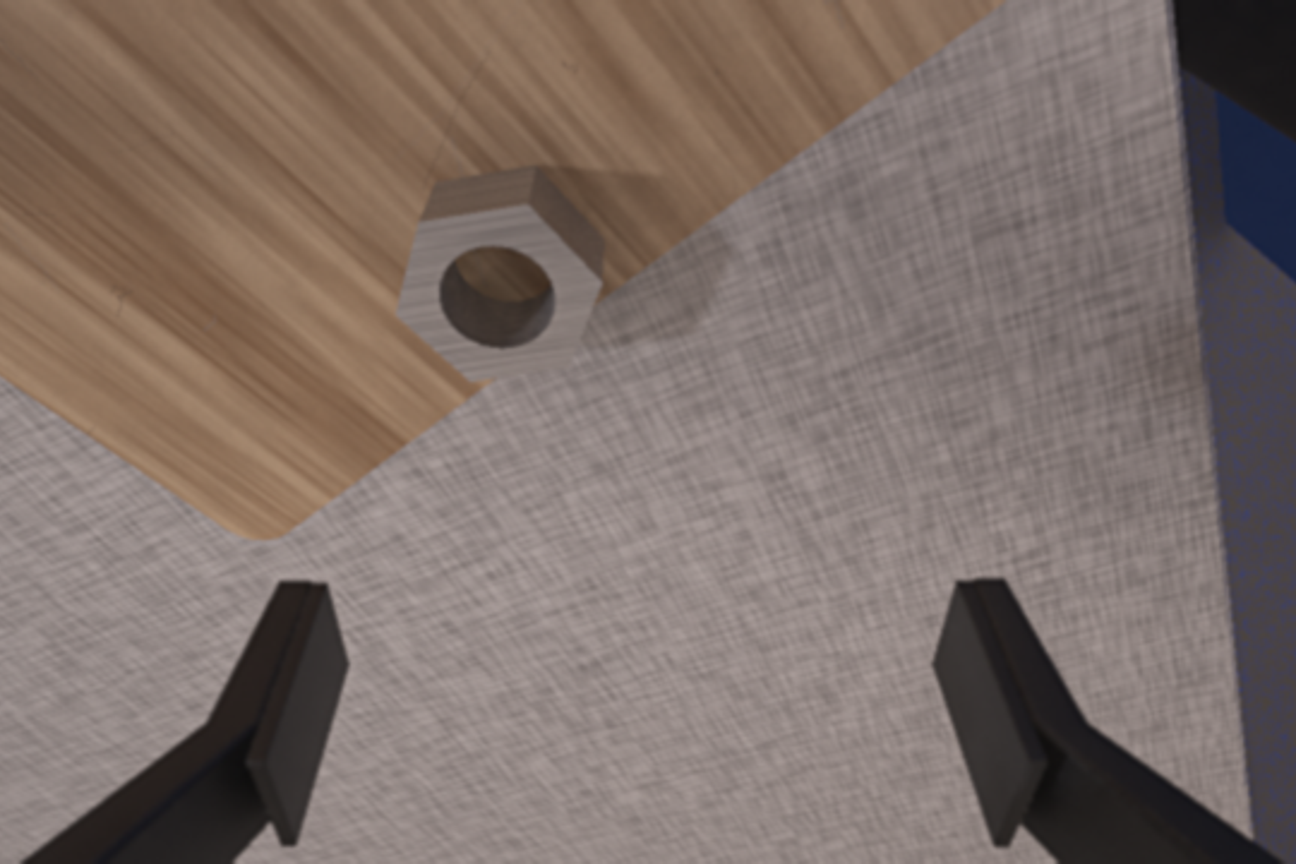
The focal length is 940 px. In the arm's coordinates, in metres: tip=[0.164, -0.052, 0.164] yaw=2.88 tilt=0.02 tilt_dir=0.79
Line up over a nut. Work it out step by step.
Nut: pixel (481, 318)
Where the gripper would land: (637, 269)
Gap right in the image ≈ -0.035 m
Gap up in the image ≈ -0.007 m
Image right, in the arm's axes = (cos(yaw), sin(yaw)) = (cos(2.88), sin(2.88)) = (-0.966, 0.259)
Image up, in the arm's axes = (-sin(yaw), cos(yaw)) = (-0.259, -0.966)
Move = gap right × image right + gap up × image up = -0.035 × (-0.966, 0.259) + (-0.007) × (-0.259, -0.966) = (0.036, -0.002) m
New position = tip + move = (0.164, -0.052) + (0.036, -0.002) = (0.200, -0.054) m
Length of the move = √(0.036² + (-0.002)²) = 0.036 m
Lined up before the move (within 0.02 m)? 0.036 ≥ 0.02, so no
